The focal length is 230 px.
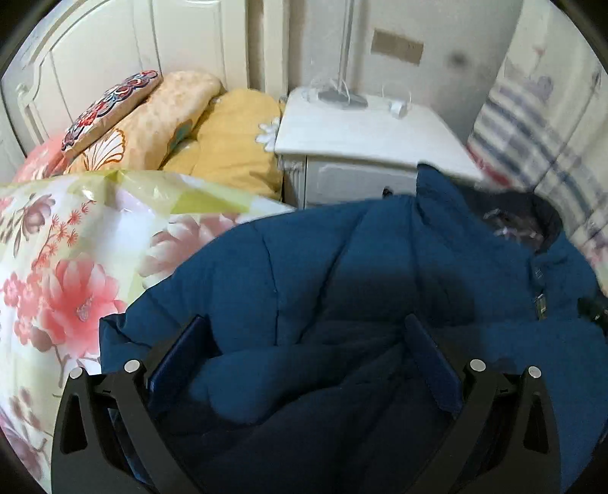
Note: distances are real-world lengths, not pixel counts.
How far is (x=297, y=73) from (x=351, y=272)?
778 mm

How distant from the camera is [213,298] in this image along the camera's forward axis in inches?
4.22

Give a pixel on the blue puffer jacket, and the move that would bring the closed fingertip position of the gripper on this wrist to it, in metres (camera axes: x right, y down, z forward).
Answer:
[342, 266], offset (0.019, -0.027, -0.011)

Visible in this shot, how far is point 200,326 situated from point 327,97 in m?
0.688

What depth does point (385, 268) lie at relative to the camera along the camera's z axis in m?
0.117

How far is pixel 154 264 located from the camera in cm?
13.2

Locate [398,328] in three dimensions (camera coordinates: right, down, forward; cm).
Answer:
(4.4, 3.7, 10.2)

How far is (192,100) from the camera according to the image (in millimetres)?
471

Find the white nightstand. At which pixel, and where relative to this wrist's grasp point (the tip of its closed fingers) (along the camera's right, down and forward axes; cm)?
(361, 133), offset (13.0, -31.2, 36.0)

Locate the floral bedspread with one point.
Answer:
(57,247)

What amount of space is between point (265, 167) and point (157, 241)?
350 mm

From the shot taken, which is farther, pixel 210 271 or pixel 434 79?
pixel 434 79

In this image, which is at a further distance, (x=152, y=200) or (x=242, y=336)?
(x=152, y=200)

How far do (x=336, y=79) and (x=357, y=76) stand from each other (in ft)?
0.236

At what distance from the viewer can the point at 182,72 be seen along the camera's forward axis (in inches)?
19.43

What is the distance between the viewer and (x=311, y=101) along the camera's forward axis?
0.579m

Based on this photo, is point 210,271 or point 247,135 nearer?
point 210,271

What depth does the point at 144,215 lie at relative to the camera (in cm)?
15.1

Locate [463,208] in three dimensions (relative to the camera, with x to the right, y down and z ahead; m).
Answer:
(0.111, -0.031, 0.137)

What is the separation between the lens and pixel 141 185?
0.159 metres
